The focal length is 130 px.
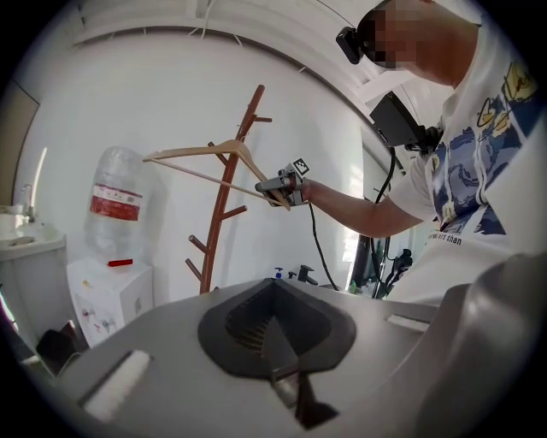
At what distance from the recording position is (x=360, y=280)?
1.64m

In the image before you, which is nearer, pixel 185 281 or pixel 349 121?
pixel 185 281

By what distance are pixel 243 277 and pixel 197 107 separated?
103.9 centimetres

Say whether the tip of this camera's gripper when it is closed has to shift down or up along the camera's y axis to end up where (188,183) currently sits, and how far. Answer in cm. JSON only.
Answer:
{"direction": "up", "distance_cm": 22.2}

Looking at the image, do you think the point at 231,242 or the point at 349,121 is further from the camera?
the point at 349,121

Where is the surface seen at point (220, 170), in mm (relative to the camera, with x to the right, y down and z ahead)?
(-276, -246, 632)

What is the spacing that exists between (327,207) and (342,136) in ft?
3.67

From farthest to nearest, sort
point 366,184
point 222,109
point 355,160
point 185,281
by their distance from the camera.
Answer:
point 366,184, point 355,160, point 222,109, point 185,281

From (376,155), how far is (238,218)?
245.0cm

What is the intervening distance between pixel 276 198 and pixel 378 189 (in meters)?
2.24

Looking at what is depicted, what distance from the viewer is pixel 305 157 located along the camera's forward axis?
2.815ft

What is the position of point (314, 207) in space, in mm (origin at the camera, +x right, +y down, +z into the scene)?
(287, -69, 882)

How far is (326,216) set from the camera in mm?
935

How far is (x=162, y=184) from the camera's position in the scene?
20.19 inches

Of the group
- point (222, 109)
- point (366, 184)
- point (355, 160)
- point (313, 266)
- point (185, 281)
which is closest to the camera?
point (185, 281)

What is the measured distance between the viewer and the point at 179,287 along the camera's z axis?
0.54 metres

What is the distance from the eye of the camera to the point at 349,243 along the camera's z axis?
1.06 m

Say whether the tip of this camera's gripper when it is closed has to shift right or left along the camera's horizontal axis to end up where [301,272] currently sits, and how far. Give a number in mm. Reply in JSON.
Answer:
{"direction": "right", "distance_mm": 171}

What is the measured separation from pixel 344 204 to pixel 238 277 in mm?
635

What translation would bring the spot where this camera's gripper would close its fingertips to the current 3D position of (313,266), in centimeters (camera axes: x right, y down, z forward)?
(28.2, 30.4, 77.0)

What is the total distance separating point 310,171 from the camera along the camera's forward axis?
87.4cm

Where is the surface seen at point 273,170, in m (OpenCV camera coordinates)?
(0.004, -0.284, 0.758)

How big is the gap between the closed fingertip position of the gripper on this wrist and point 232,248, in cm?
60.1

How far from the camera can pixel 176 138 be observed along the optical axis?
0.53 meters

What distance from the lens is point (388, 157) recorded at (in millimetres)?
1743

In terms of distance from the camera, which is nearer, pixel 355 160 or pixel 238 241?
pixel 238 241

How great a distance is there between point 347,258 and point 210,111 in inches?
60.01
